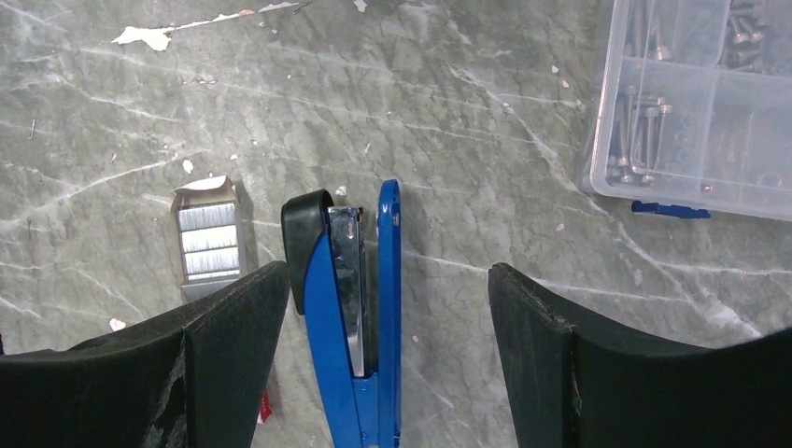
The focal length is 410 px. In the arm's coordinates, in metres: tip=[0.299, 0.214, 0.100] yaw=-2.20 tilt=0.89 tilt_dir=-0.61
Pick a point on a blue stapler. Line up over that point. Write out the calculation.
Blue stapler: pixel (353, 319)
Where the gripper would land: (395, 260)
Error right in the image ≈ -0.023 m
Error up in the image ≈ -0.033 m
Image right, in the arm's axes = (cos(yaw), sin(yaw)) = (cos(-2.20), sin(-2.20)) = (-0.589, -0.808)
Image up, in the arm's axes = (-sin(yaw), cos(yaw)) = (0.808, -0.589)
Move = error right · image right + error up · image up = -0.023 · (-0.589, -0.808) + (-0.033) · (0.808, -0.589) = (-0.013, 0.038) m
Goal = tip + move = (0.299, 0.214) + (-0.013, 0.038) = (0.286, 0.252) m
Length of the move = √((-0.013)² + 0.038²) = 0.040 m
Lined up before the move (within 0.02 m)? 0.040 ≥ 0.02, so no
